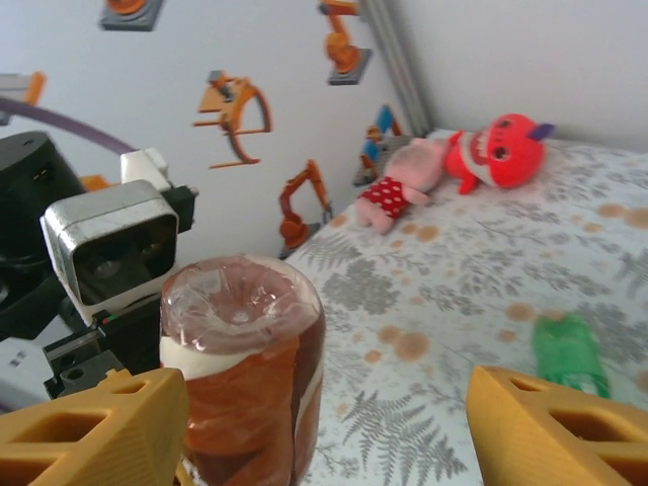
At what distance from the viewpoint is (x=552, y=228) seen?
562mm

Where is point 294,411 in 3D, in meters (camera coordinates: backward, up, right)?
(-0.130, -0.055, -0.010)

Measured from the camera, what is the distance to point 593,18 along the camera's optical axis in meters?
0.56

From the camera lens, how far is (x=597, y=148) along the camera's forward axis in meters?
0.63

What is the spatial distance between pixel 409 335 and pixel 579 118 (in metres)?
0.49

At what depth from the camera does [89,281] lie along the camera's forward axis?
0.16 m

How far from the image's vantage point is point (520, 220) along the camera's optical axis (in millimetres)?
601

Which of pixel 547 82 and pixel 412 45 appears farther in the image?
pixel 412 45

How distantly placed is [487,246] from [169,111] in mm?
580

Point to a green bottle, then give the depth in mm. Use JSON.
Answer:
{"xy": [569, 349], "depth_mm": 379}

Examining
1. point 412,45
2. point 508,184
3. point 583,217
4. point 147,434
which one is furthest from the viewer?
point 412,45

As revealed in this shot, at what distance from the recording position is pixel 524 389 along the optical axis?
80mm

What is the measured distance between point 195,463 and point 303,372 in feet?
0.16

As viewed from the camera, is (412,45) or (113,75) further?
(412,45)

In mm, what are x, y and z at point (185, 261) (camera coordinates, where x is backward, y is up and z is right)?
(-800, -39, -280)

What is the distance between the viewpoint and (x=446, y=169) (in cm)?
73.3

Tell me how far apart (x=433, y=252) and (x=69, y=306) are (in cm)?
52.4

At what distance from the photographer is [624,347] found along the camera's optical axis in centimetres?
40.9
